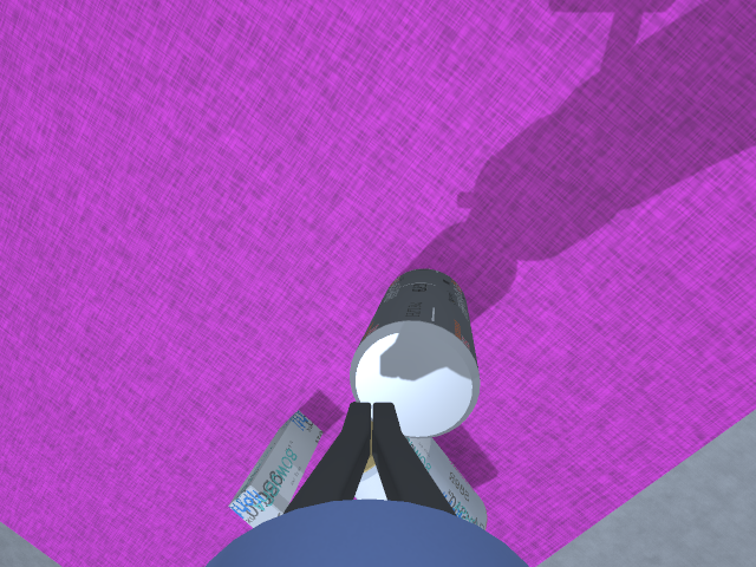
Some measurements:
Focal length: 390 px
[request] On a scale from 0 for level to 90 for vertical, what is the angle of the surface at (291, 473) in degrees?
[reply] About 90 deg.
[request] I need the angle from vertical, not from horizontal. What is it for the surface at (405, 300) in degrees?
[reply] About 0 deg.
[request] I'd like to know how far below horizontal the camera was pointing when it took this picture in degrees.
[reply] About 72 deg.
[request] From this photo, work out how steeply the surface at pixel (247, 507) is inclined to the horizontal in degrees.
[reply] About 0 deg.
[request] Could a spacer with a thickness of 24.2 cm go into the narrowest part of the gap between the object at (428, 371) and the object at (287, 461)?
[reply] No.
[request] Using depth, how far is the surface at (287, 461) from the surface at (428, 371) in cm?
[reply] About 17.7 cm.
